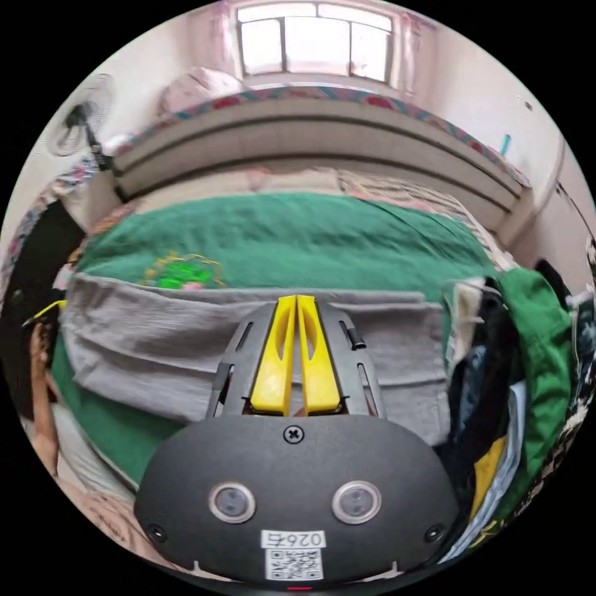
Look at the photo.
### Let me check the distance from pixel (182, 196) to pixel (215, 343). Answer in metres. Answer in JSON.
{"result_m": 0.832}

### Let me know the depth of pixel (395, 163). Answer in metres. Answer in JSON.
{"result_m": 1.119}

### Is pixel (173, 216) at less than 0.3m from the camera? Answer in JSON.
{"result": false}

